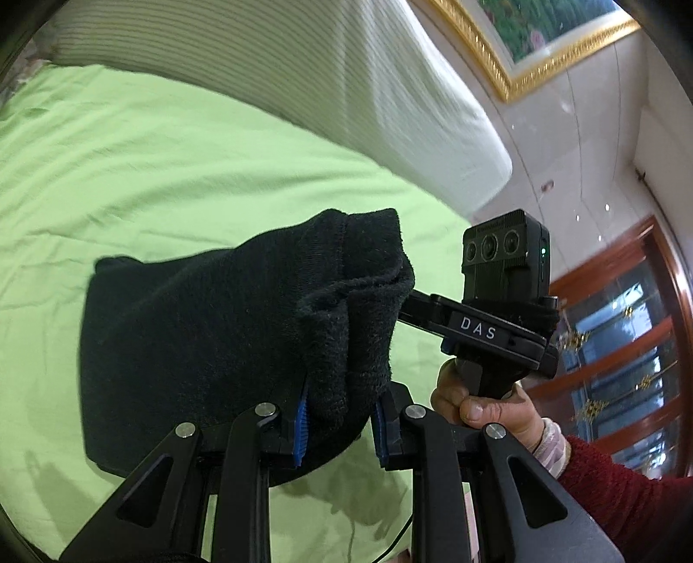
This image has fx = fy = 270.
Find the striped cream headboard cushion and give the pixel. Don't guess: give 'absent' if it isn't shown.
column 303, row 78
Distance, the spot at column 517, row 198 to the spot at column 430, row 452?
It comes to 1878mm.
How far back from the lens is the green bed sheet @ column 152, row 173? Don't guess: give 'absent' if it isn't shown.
It's about 246mm away.
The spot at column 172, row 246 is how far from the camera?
Maybe 237mm.
